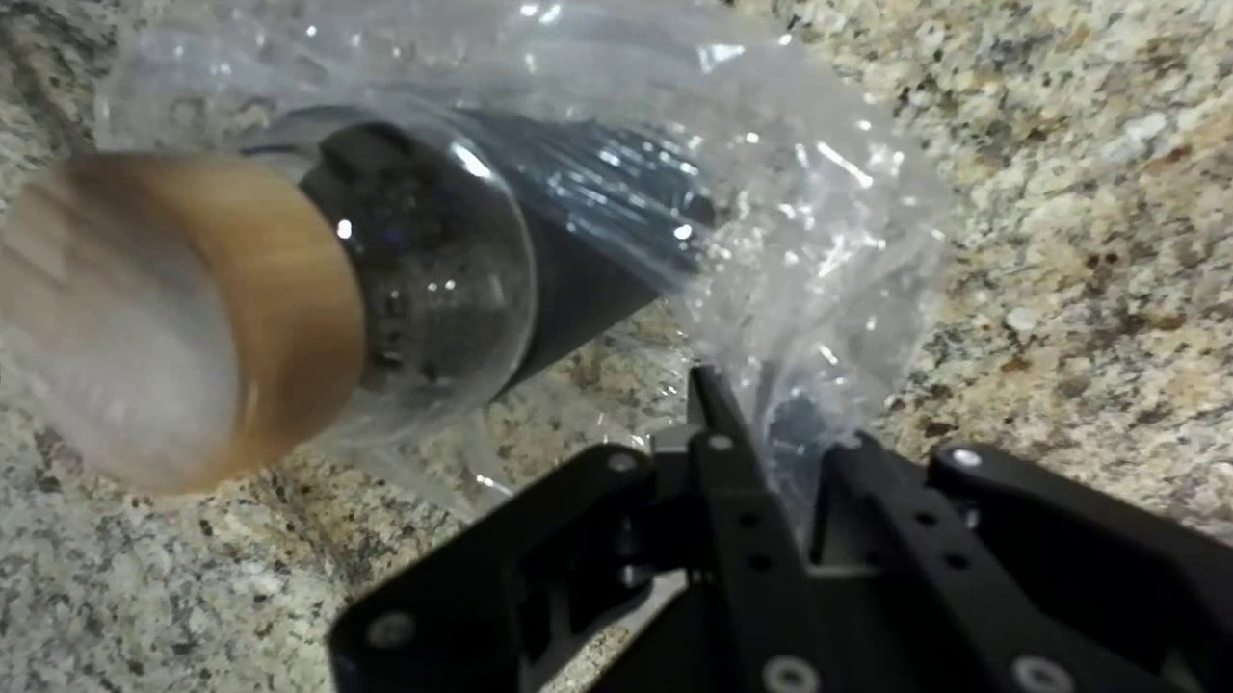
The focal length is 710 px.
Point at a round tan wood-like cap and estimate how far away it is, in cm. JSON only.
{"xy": [181, 309], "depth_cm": 9.3}
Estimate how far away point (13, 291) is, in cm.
10.3
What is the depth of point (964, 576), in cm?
8.7
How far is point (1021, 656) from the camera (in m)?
0.071
